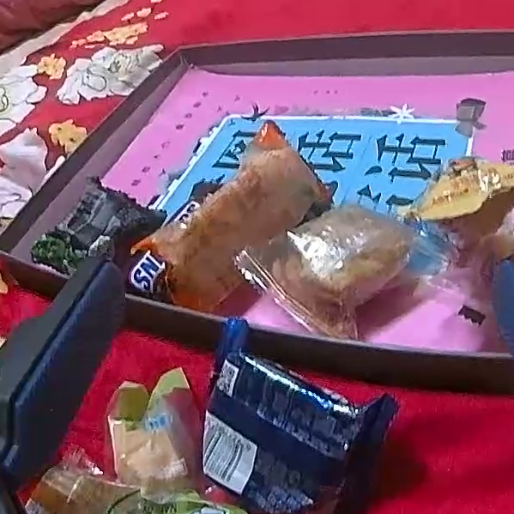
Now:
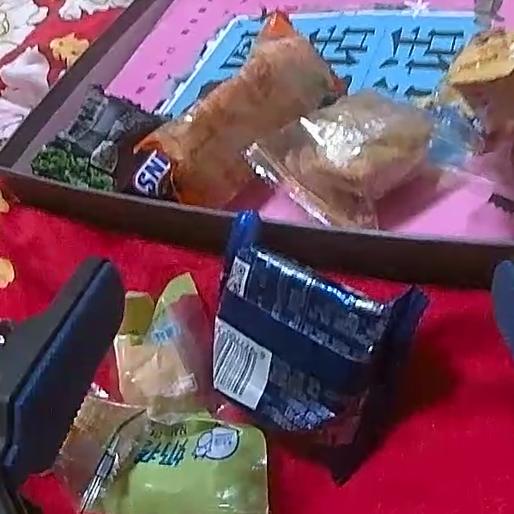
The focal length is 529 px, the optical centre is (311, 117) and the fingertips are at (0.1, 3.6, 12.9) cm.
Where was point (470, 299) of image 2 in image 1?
[440, 402]
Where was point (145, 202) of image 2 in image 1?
[140, 300]
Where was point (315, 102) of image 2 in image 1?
[302, 212]
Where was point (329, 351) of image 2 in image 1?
[308, 447]
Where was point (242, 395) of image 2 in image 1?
[229, 480]
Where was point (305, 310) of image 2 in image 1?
[288, 411]
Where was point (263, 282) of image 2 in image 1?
[250, 384]
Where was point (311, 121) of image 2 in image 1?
[297, 235]
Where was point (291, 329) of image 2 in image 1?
[275, 426]
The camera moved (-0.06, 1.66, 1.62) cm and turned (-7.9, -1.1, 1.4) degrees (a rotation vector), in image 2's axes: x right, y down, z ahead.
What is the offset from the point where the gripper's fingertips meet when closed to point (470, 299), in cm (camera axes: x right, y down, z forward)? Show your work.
Match in image 1: (440, 402)
Lens distortion: too large to triangulate
Estimated depth ≈ 15.2 cm
Right of the camera ≈ 4.9 cm
Down from the camera ≈ 5.7 cm
Offset = (right, down, depth) - fingertips = (4.9, 5.7, 15.2) - (0.1, 3.6, 12.9) = (4.8, 2.1, 2.3) cm
Between the fingers? no
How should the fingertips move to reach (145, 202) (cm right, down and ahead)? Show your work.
Match in image 1: (140, 300)
Lens distortion: too large to triangulate
Estimated depth ≈ 19.5 cm
Right of the camera ≈ -6.4 cm
Down from the camera ≈ 3.3 cm
Offset = (right, down, depth) - fingertips = (-6.4, 3.3, 19.5) - (0.1, 3.6, 12.9) = (-6.5, -0.3, 6.6) cm
Between the fingers? no
